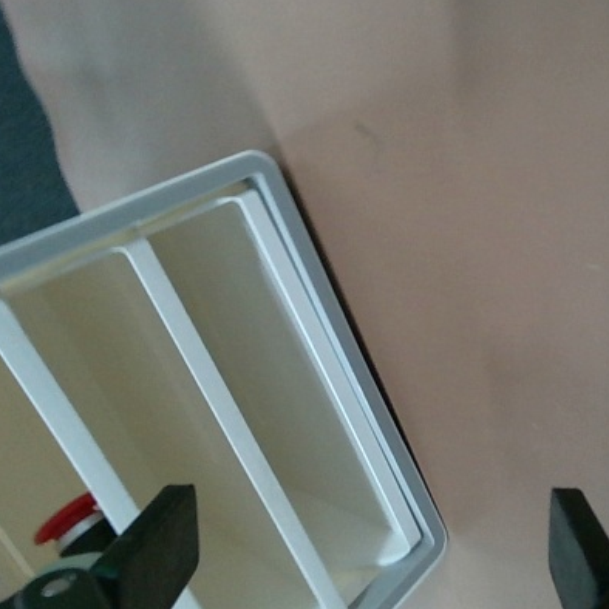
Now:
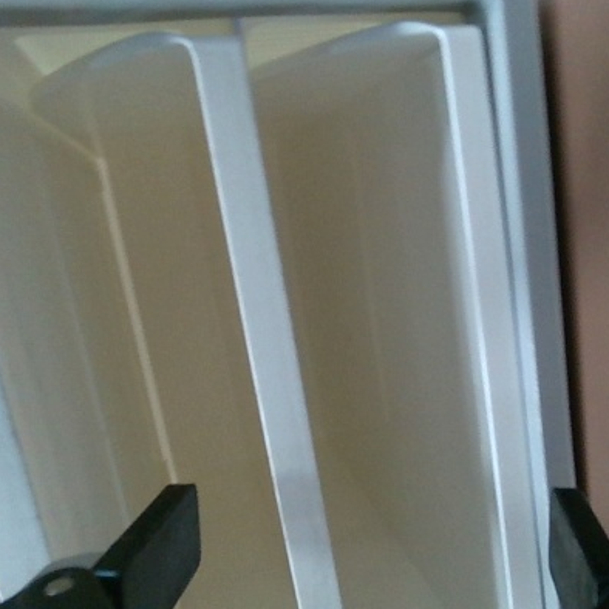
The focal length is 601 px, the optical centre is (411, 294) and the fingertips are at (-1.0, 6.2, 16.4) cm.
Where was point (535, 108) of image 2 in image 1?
[296, 220]
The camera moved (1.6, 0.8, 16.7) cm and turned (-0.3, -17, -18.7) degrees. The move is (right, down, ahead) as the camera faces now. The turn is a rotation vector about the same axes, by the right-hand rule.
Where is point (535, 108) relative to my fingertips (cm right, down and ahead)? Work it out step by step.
In image 1: (296, 220)
Lens distortion: small
Without the rotation = (296, 220) rotated by (0.3, 17, 18.7) degrees = (503, 213)
Disparity in y = 213 - 108 = 105 px
Pixels from centre = 213 - 294 = -81 px
Depth = (focal length · move down - pixels from centre · move ahead) / disparity = (601 · 0.8 - (-81) · 16.7) / 105 = (480.8 - (-1352.7)) / 105 = 1833.5 / 105 = 17.5 cm
Right of the camera = (x - centre x) · depth / focal length = (535 - 411) · 17.5 / 601 = 3.6 cm
Down from the camera = (y - centre y) · depth / focal length = (108 - 294) · 17.5 / 601 = -5.4 cm
Offset = (right, down, depth) - fingertips = (3.6, -5.4, 17.5) - (-1.0, 6.2, 16.4) = (4.6, -11.6, 1.1) cm
Between the fingers? no
